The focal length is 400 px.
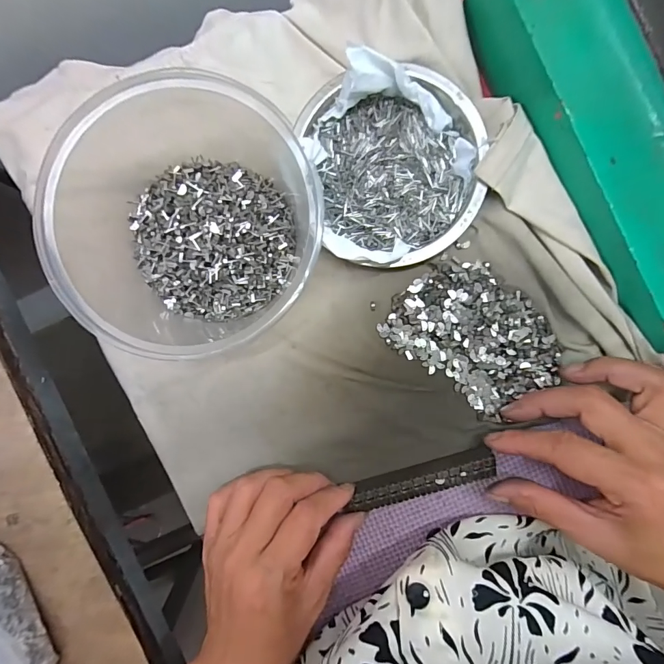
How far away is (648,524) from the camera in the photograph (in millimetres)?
194

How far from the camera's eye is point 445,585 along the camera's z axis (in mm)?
214

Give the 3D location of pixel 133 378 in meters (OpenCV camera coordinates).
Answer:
(-0.137, 0.032, 0.273)

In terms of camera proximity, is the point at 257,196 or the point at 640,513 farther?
the point at 257,196

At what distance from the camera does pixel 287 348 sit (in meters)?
0.261

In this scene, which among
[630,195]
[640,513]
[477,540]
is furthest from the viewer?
[477,540]

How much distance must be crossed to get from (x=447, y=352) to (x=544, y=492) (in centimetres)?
9.7

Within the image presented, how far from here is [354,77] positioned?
22.7 centimetres

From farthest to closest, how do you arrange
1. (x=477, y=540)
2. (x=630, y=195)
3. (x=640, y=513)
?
(x=477, y=540), (x=630, y=195), (x=640, y=513)

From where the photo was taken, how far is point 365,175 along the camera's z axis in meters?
0.258

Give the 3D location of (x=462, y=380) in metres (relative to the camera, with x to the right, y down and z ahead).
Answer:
(0.087, 0.032, 0.263)

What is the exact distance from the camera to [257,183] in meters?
0.251

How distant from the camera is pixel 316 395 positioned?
263mm

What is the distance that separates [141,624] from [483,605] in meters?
0.208

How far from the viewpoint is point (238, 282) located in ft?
0.843

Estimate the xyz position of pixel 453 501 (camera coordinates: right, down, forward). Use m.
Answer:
(0.082, 0.115, 0.268)

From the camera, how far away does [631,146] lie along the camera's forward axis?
0.707 ft

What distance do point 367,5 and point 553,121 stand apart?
138 millimetres

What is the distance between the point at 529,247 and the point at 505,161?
0.178ft

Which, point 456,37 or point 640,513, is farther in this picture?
point 456,37

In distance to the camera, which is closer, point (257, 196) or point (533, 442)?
point (533, 442)

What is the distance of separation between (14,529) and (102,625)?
0.079 m

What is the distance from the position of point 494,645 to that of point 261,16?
40.1cm
